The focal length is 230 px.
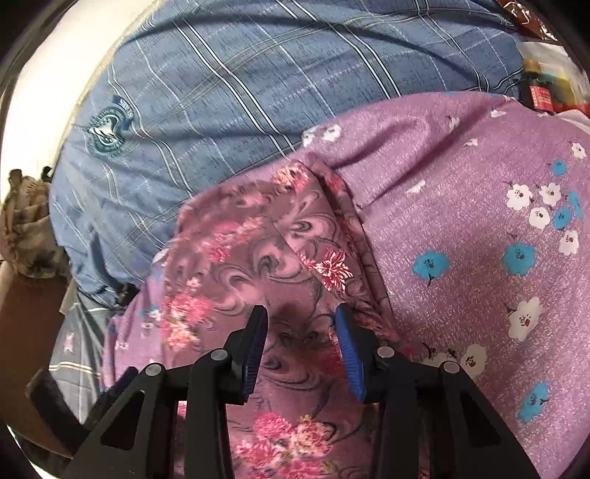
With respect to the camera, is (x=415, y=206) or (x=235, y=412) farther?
(x=415, y=206)

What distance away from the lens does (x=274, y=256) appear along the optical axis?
0.152m

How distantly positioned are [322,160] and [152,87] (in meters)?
0.289

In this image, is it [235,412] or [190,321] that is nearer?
[235,412]

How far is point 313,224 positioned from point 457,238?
10.5cm

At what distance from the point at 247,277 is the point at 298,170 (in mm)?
119

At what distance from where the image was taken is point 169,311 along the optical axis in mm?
177

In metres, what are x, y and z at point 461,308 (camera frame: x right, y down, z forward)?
(0.096, 0.033, 0.107)

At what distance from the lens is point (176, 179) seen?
0.293 meters

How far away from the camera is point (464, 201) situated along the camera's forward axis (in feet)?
0.460

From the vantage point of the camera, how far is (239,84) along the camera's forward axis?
221mm

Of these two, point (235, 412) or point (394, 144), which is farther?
point (394, 144)

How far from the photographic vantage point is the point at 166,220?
329mm

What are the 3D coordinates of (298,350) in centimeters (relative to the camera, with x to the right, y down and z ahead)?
(0.0, 5.3, 11.3)

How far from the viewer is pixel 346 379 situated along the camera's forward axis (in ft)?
0.322

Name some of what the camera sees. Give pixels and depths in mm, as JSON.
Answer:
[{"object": "rose-print cloth", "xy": [258, 258], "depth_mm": 157}]

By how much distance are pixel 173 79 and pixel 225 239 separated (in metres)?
0.259

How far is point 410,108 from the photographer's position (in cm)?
16.1
